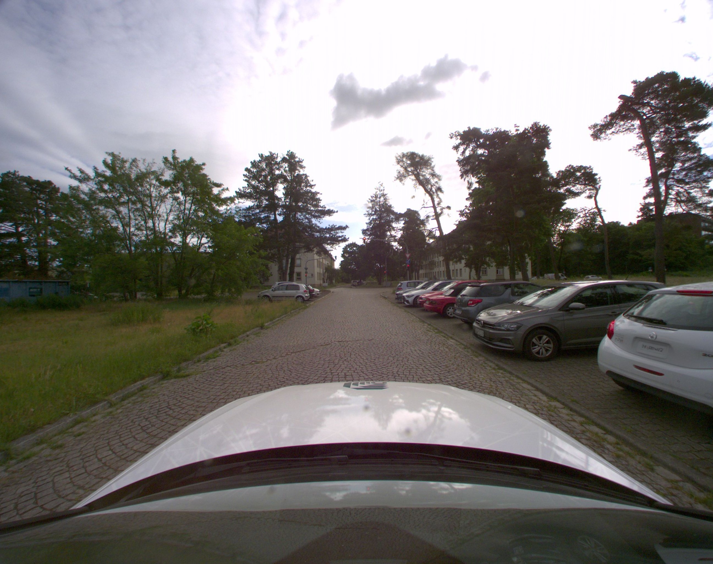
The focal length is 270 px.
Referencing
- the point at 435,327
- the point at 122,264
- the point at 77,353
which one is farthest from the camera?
the point at 122,264

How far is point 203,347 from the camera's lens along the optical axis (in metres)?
6.25

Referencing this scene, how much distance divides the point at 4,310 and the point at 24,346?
6.42m

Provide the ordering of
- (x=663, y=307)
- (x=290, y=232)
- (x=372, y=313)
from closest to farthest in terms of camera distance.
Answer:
(x=663, y=307), (x=372, y=313), (x=290, y=232)

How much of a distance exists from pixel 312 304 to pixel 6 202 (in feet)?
169

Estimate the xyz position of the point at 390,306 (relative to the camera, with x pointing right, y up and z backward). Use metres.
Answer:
(1.69, -1.53, -15.66)

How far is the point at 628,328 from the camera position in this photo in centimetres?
323

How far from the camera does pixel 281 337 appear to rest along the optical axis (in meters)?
7.54

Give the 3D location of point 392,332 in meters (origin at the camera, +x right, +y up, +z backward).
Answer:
(0.91, -1.51, -7.87)

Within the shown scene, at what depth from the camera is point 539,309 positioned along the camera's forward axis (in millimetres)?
5167

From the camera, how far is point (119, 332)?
8.59 m

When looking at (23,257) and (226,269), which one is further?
(23,257)

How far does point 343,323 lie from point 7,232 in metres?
58.9

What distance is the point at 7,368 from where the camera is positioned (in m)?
4.88

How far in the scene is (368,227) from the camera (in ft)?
218

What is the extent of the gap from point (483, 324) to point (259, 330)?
7118 mm

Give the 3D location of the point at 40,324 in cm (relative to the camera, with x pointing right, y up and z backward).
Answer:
(-1248, -169, -1036)

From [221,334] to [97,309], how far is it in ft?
37.0

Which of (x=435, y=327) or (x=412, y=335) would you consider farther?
(x=435, y=327)

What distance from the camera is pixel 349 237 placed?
39366 millimetres

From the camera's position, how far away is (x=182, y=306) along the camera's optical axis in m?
15.0

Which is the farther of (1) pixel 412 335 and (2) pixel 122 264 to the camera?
(2) pixel 122 264

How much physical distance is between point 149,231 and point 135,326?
14.0m
